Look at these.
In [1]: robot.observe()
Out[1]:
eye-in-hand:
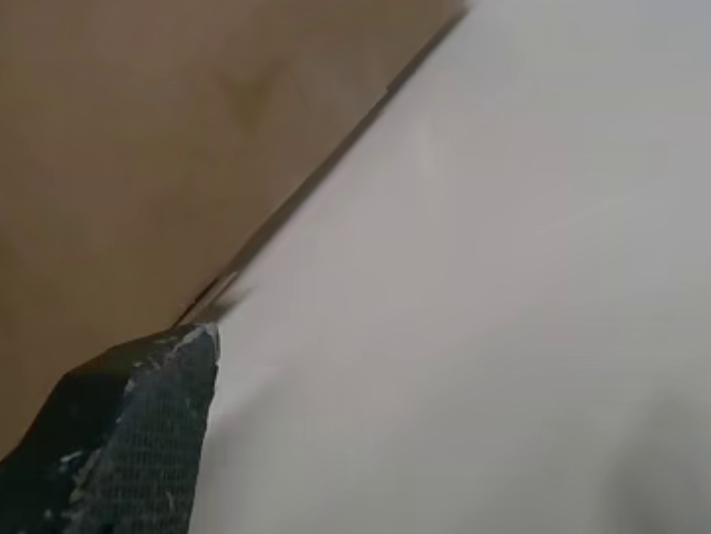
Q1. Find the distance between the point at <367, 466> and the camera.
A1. around 12.9 cm

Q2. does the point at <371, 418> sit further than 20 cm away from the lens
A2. no

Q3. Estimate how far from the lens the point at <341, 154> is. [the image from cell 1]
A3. around 19.2 cm

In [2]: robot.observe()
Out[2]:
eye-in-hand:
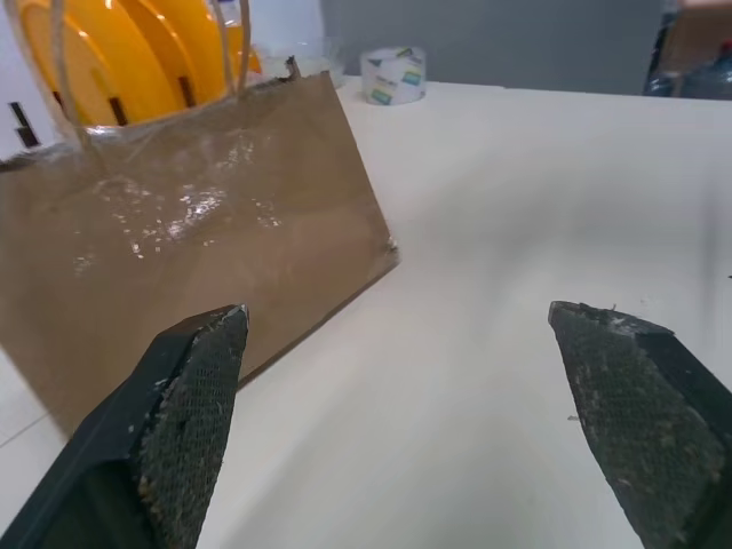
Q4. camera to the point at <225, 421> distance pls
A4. around 8.7 cm

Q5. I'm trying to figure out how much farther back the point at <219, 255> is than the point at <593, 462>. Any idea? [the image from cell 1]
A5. around 3.1 cm

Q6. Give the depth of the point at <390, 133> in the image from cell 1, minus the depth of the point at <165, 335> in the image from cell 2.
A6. 11.9 cm

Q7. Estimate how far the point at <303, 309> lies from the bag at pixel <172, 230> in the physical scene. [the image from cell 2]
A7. around 8.2 cm

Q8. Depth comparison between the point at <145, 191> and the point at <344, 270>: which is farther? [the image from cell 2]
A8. the point at <344, 270>

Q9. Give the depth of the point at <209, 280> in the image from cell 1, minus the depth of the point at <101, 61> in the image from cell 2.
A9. -18.2 cm

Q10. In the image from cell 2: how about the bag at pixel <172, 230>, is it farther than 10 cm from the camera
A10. yes

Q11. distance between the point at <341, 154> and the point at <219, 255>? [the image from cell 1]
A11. around 4.9 cm

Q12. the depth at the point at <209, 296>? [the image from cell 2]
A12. around 22.6 cm

